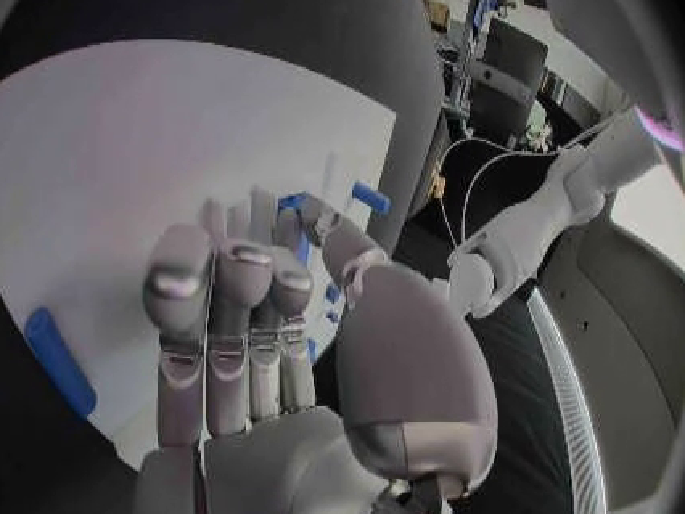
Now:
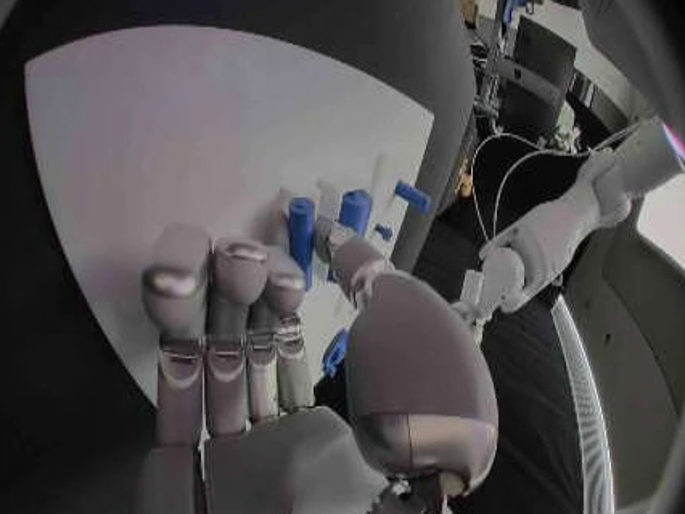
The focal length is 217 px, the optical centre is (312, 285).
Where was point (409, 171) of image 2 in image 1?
[371, 173]
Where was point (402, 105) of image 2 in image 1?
[357, 105]
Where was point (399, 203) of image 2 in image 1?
[360, 206]
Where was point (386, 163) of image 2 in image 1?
[337, 164]
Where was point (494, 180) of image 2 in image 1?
[462, 184]
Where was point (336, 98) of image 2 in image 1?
[273, 101]
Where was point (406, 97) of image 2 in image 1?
[361, 96]
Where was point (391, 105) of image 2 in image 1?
[343, 105]
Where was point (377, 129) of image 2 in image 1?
[326, 131]
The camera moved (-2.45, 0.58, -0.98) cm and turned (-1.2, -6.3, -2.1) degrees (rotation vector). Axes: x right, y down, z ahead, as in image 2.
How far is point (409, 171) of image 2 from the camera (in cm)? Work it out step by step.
In image 1: (371, 173)
Lens distortion: too large to triangulate
Estimated depth: about 27.3 cm
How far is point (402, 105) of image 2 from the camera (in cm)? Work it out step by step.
In image 1: (357, 105)
Lens distortion: too large to triangulate
Estimated depth: about 18.5 cm
